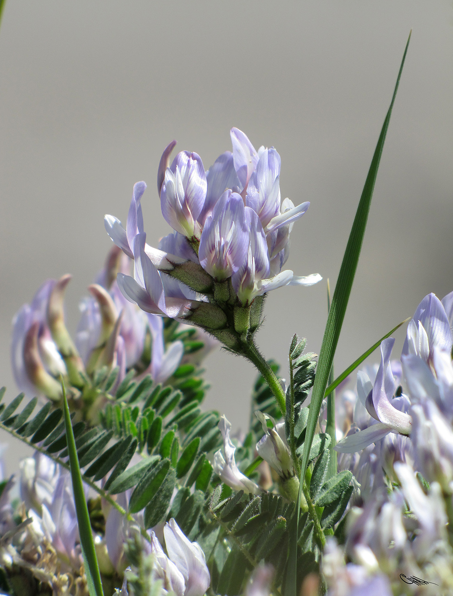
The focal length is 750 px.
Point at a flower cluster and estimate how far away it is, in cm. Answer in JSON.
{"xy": [212, 239], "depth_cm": 9.8}
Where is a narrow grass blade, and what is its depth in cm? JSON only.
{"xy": [346, 285], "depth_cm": 9.5}
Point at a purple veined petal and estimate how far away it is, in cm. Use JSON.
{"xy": [251, 260], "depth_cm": 9.9}
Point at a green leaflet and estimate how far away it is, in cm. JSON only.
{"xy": [148, 485], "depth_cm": 10.2}
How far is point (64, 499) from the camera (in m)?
0.115
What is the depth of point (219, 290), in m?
0.101
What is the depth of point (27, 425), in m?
0.115
